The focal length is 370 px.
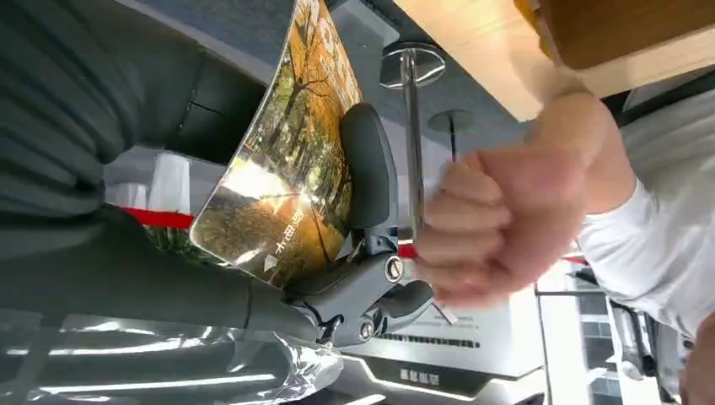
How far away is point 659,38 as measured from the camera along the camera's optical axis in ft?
0.463

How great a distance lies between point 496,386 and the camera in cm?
371.1

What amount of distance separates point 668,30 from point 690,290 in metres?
0.636

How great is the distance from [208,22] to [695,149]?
1468 mm

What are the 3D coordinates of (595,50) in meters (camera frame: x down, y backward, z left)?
(-0.067, -0.156, -0.103)

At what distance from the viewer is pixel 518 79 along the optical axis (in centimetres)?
42.1

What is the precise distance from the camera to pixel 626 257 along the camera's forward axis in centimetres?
58.5

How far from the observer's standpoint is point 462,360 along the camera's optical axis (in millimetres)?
4029

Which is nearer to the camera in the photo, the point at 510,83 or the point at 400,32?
the point at 510,83

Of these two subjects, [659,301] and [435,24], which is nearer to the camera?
[435,24]

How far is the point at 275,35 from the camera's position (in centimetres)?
142.0

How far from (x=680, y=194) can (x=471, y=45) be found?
1.562 feet

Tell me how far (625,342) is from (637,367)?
0.100 m

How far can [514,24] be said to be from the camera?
0.329 metres

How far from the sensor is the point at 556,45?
0.165m

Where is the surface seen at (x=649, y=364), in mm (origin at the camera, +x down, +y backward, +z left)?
(658, -1485, -1199)

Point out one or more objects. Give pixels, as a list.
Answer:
- glossy card (282, 164)

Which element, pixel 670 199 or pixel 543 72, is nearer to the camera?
pixel 543 72
